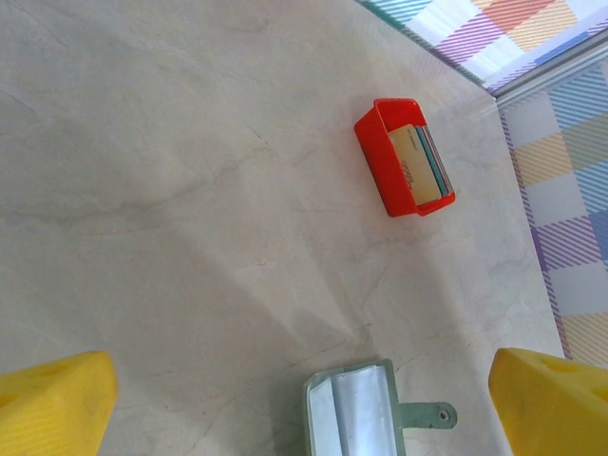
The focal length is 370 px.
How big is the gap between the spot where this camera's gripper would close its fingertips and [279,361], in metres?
0.20

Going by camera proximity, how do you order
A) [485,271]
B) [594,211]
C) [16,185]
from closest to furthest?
[16,185], [485,271], [594,211]

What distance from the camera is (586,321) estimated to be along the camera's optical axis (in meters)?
0.67

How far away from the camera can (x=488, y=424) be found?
1.401ft

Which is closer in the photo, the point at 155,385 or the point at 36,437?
the point at 36,437

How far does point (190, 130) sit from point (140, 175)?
58mm

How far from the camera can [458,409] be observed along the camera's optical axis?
39.8 cm

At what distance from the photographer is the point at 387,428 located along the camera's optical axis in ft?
1.03

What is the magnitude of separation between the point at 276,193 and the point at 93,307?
0.17 m

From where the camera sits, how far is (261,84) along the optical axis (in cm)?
34.8

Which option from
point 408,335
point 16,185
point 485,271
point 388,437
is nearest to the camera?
point 16,185

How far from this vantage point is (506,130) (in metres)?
0.81

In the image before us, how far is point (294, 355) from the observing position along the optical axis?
11.31 inches

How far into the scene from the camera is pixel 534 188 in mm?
759

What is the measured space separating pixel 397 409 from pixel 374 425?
0.115 ft

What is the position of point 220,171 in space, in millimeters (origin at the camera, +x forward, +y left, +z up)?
(292, 61, 45)

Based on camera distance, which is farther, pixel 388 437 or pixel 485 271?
pixel 485 271

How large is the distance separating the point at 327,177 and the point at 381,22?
314 millimetres

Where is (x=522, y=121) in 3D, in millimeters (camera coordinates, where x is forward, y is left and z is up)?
(788, -479, 231)

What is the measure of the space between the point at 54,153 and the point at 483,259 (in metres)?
0.52

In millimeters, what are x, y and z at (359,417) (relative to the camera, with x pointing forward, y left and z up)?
(296, -49, -150)

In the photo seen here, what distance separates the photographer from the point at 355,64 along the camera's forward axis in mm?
462

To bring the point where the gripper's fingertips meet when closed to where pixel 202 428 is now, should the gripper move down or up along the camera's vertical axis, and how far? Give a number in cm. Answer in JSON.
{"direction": "down", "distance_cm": 8.9}

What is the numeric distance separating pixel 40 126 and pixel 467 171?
0.55 m

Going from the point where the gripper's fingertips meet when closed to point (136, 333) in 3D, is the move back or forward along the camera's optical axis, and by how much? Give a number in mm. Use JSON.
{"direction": "forward", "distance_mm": 129}

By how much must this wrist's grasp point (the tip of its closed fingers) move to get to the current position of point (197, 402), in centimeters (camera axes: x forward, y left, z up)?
(14.0, 6.4, -7.3)

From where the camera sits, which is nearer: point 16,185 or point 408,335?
point 16,185
